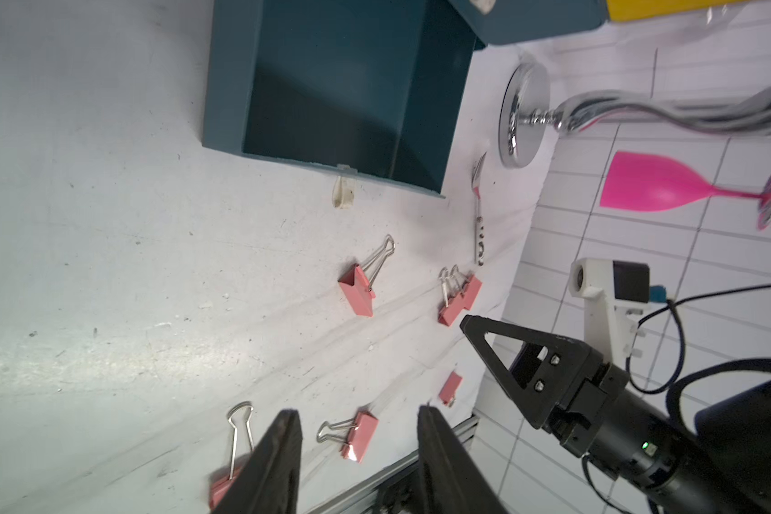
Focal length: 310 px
What's the along-axis gap between the gripper tips and the clip at (355, 284)?
Options: 0.74 metres | 0.37 metres | 0.19 metres | 1.48 metres
0.19 metres
Gripper aimed at the clip at (355, 284), within 0.05 metres?
Options: No | Yes
No
